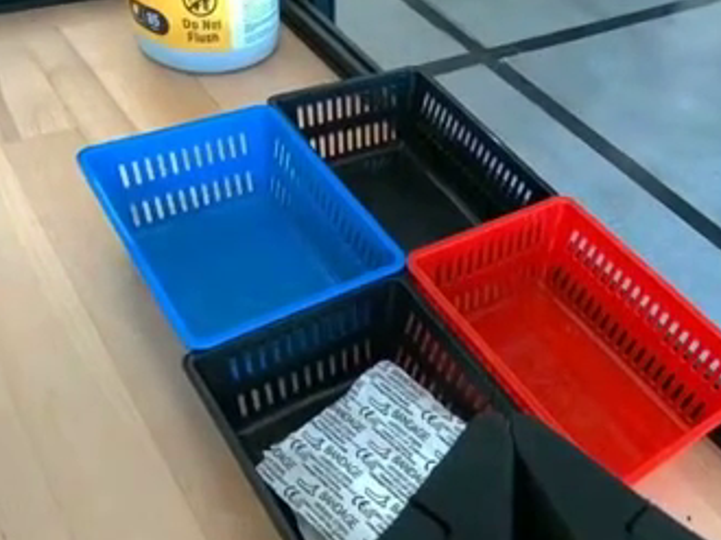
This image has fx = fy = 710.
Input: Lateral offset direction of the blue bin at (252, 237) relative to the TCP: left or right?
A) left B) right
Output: A) left
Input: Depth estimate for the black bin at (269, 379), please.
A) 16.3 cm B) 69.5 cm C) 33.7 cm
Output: C) 33.7 cm
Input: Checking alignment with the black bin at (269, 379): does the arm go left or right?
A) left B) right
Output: A) left
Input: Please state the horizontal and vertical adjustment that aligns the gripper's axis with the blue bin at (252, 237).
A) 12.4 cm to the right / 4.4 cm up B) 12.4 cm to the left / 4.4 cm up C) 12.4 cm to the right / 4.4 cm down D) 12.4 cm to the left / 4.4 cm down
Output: D) 12.4 cm to the left / 4.4 cm down
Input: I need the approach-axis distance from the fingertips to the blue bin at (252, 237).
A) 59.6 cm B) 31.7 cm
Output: B) 31.7 cm
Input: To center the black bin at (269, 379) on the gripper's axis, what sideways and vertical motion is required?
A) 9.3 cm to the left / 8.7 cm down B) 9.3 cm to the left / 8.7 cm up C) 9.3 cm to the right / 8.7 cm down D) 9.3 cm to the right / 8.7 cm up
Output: A) 9.3 cm to the left / 8.7 cm down
